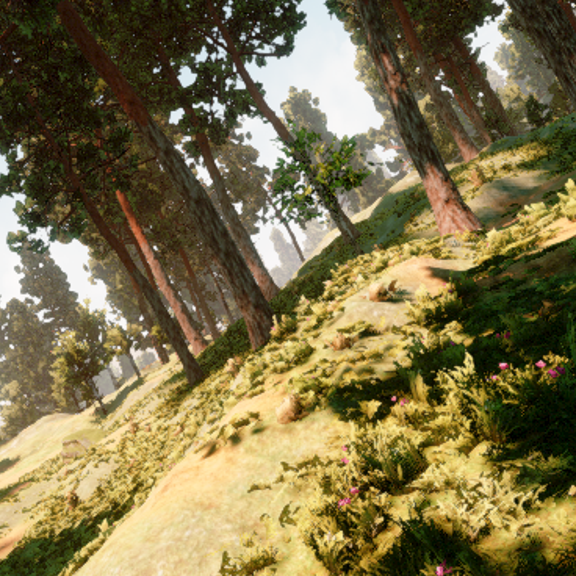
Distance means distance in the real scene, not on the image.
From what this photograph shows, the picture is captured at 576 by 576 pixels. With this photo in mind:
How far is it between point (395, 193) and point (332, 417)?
1429 inches

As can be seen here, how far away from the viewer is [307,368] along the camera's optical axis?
676 cm

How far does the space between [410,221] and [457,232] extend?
1168cm

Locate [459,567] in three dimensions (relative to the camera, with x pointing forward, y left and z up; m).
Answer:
(2.63, -0.84, -1.42)

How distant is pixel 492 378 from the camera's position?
4193 mm

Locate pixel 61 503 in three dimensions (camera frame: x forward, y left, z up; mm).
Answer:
(17198, 8430, -8012)

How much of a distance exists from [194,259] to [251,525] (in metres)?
64.8

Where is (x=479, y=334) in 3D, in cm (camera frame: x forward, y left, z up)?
(592, -205, -53)

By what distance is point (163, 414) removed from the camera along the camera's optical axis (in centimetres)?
2031

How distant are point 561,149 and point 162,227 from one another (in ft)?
114

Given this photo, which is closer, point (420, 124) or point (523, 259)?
point (523, 259)

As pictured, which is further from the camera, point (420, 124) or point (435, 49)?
point (435, 49)

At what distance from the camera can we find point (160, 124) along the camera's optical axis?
199ft

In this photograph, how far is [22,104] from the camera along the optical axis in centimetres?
2056

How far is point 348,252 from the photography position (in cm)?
2853

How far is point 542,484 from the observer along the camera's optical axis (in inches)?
122

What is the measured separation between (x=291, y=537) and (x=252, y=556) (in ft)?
1.11

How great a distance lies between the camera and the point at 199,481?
4.74 m

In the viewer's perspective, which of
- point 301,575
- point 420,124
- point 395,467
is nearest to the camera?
point 301,575

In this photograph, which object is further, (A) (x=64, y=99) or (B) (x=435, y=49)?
(B) (x=435, y=49)

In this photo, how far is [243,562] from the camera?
3423 millimetres

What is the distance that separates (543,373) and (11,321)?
79290 millimetres

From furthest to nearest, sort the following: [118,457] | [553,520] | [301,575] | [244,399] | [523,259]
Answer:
[118,457] > [523,259] > [244,399] > [301,575] > [553,520]
